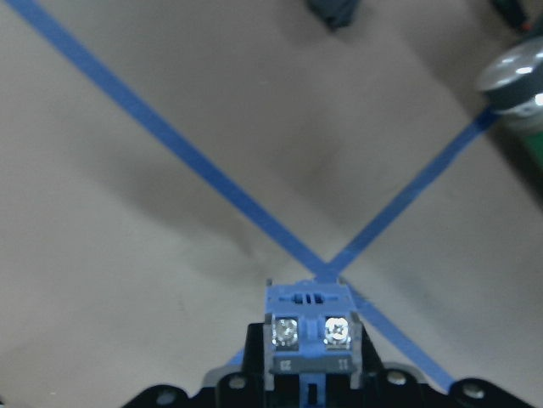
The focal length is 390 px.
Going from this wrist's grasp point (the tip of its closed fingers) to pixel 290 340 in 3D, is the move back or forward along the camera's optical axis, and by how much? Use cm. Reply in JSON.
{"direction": "back", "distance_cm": 3.8}

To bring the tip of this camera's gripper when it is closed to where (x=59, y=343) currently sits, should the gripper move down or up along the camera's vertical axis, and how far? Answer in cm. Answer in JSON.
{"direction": "down", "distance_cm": 2.3}

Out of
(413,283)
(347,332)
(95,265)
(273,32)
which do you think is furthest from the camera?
(413,283)

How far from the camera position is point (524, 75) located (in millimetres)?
145

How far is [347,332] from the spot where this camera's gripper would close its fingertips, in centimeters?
4.3

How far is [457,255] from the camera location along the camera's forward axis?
0.238 m

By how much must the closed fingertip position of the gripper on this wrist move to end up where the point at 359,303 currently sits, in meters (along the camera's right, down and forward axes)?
(0.040, 0.003, 0.080)

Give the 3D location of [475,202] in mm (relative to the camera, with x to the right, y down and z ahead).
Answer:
(118, -2, 231)

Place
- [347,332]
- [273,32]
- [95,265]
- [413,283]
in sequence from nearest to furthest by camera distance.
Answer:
[347,332], [273,32], [95,265], [413,283]

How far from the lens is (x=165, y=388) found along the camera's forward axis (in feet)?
0.352

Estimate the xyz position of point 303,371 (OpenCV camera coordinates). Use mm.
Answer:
(9, 49, 118)

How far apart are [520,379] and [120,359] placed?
262mm

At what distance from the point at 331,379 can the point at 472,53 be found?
184 mm

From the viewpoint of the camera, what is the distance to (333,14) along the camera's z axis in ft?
0.603

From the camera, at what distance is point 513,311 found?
9.92 inches

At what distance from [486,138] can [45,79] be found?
0.235 meters

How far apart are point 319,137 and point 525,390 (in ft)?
0.748

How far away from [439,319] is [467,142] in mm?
111

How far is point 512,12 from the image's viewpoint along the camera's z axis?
0.655 ft

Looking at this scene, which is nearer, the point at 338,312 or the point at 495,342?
the point at 338,312

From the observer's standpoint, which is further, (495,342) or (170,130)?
(495,342)

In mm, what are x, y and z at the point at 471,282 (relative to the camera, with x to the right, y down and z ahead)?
(122, 48, 244)

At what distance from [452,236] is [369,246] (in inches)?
2.00

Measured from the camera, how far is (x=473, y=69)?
21.0 cm

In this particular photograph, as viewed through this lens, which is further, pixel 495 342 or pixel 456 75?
pixel 495 342

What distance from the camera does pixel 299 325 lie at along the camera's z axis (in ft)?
0.407

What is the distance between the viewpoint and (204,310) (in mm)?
232
